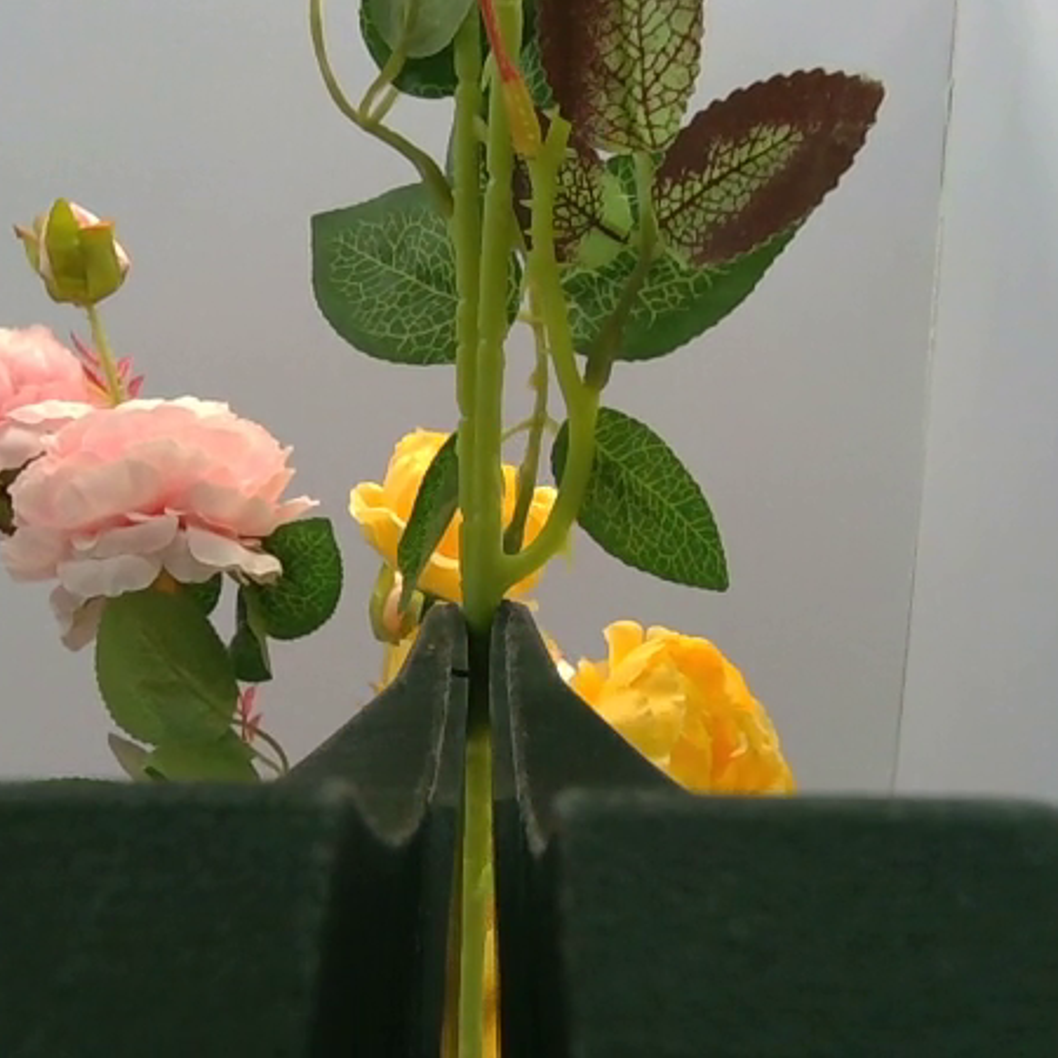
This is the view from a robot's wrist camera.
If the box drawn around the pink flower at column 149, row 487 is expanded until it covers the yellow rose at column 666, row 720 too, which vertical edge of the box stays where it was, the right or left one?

left

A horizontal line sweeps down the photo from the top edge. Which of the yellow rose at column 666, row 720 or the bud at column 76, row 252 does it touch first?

the bud

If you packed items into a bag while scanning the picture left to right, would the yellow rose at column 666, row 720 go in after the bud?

yes

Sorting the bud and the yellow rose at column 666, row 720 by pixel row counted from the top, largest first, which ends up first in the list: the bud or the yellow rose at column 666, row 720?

the yellow rose

